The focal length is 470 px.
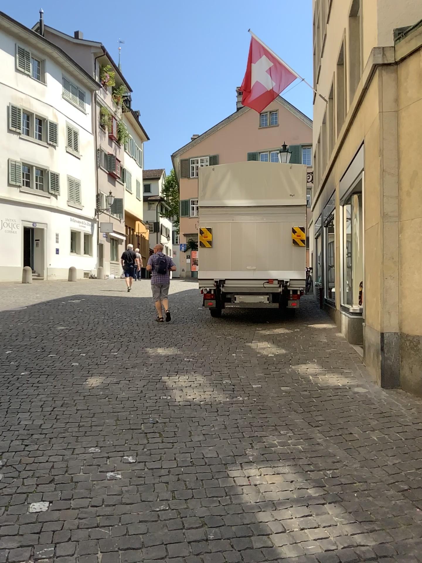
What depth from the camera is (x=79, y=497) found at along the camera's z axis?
2.87m

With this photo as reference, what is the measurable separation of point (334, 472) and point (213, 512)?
98cm

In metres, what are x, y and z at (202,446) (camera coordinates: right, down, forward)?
(-0.08, 1.29, 3.63)

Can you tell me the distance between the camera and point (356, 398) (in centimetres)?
470

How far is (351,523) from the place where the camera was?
2654 millimetres

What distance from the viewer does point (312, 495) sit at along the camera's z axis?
2.95 m

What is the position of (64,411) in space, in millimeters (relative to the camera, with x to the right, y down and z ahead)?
(-1373, 1217, 4340)

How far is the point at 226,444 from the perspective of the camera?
368 centimetres

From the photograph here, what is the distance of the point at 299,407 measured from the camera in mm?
4508

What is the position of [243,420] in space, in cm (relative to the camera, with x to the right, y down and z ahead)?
(29, 125, 419)

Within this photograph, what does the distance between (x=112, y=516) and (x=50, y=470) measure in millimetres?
744

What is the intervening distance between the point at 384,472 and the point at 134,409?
227 cm

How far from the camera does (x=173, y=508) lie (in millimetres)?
2768

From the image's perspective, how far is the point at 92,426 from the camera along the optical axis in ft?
13.1

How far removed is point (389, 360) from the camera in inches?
193
